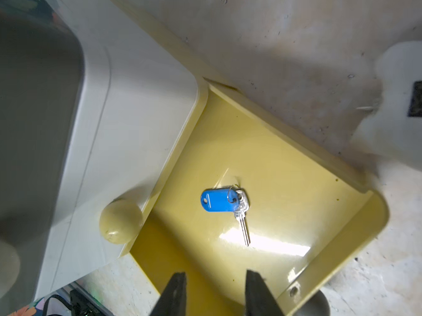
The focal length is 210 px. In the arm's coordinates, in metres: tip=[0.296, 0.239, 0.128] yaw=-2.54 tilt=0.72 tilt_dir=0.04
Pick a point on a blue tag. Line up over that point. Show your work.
Blue tag: pixel (220, 200)
Spot straight below the gripper: (290, 212)
Gap right in the image ~ -0.069 m
Gap up in the image ~ 0.000 m
Image right, in the arm's axes = (cos(yaw), sin(yaw)) = (cos(-2.54), sin(-2.54)) = (-0.824, -0.566)
Image up, in the arm's axes = (-sin(yaw), cos(yaw)) = (0.566, -0.824)
Move = gap right * image right + gap up * image up = -0.069 * (-0.824, -0.566) + 0.000 * (0.566, -0.824) = (0.057, 0.039) m
Target = tip + move = (0.296, 0.239) + (0.057, 0.039) = (0.353, 0.278) m
Length of the move = sqrt(0.057**2 + 0.039**2) = 0.069 m
Lined up to begin with (within 0.02 m)? 0.069 >= 0.02, so no
